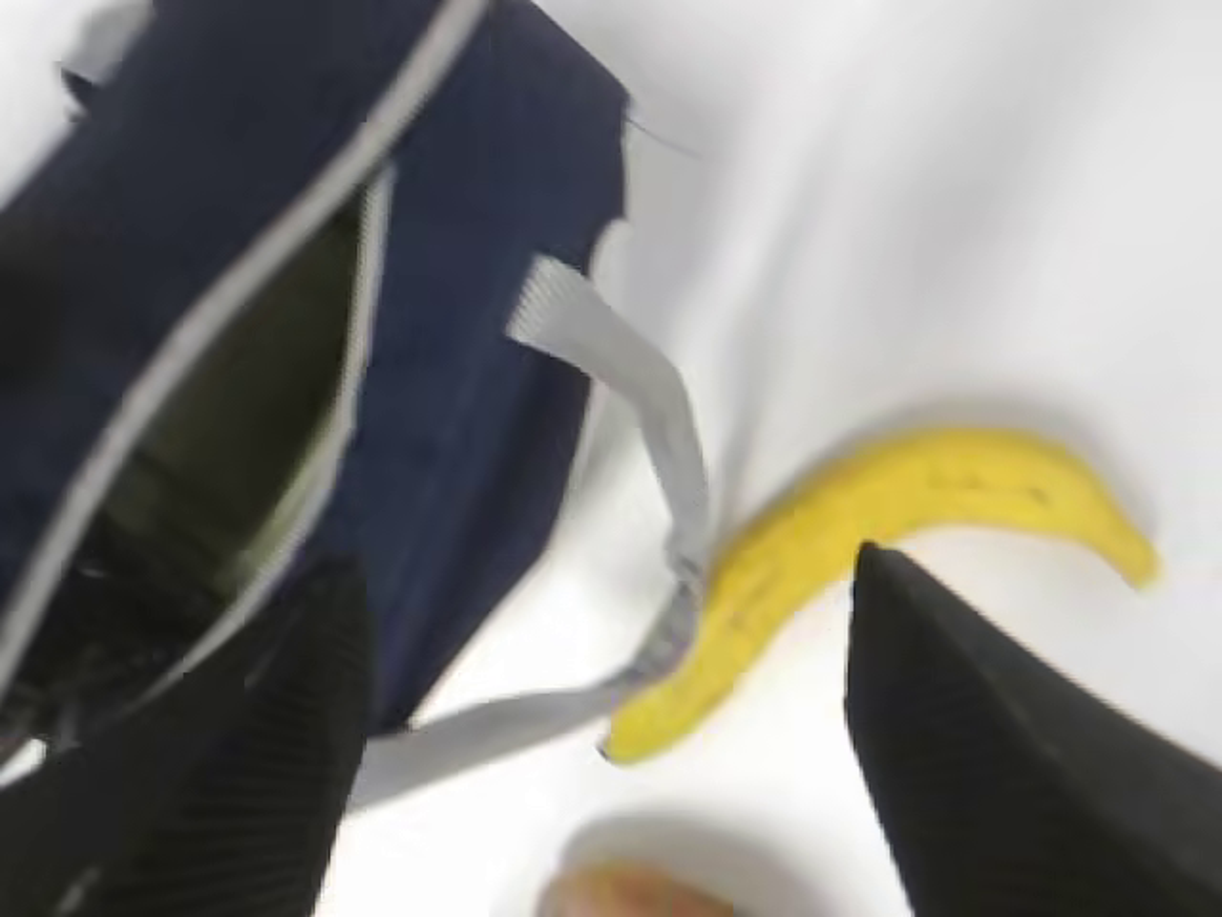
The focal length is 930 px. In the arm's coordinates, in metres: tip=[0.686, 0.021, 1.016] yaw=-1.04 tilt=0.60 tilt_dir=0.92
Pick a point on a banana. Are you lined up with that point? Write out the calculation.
Banana: pixel (1007, 478)
Where the gripper would land if it went straight down: (750, 568)
Gap right in the image ≈ 0.083 m
Gap up in the image ≈ 0.029 m
Image right, in the arm's axes = (cos(yaw), sin(yaw)) = (cos(-1.04), sin(-1.04)) = (0.506, -0.862)
Image up, in the arm's axes = (-sin(yaw), cos(yaw)) = (0.862, 0.506)
Move = gap right × image right + gap up × image up = 0.083 × (0.506, -0.862) + 0.029 × (0.862, 0.506) = (0.067, -0.057) m
New position = tip + move = (0.686, 0.021) + (0.067, -0.057) = (0.753, -0.036) m
Length of the move = √(0.067² + (-0.057)²) = 0.088 m
Lined up (within 0.02 m)? 0.088 ≥ 0.02, so no
